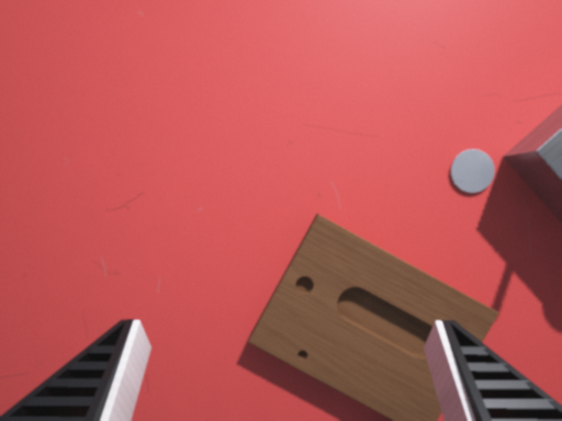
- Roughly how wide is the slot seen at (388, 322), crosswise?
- 2 cm
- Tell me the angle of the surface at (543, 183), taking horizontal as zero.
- 90°
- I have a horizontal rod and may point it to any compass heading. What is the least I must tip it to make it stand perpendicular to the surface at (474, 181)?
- 90°
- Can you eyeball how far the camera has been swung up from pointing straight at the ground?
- 2°
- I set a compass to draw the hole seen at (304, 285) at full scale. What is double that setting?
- 1 cm
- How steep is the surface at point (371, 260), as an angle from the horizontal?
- 0°
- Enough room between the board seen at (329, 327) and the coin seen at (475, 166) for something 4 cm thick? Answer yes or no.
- Yes
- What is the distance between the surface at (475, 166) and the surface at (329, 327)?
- 12 cm
